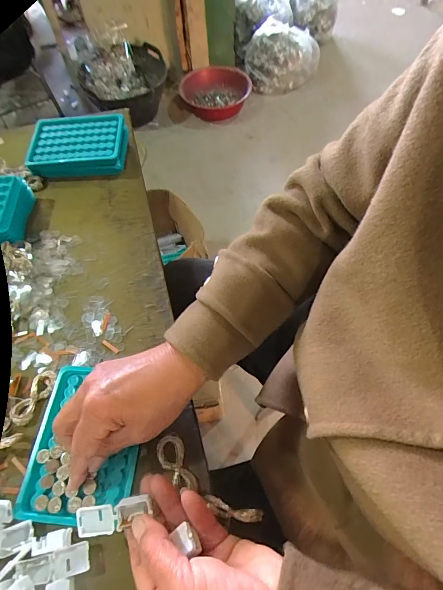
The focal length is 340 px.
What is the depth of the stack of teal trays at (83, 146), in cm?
49.3
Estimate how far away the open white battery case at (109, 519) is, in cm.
24.8
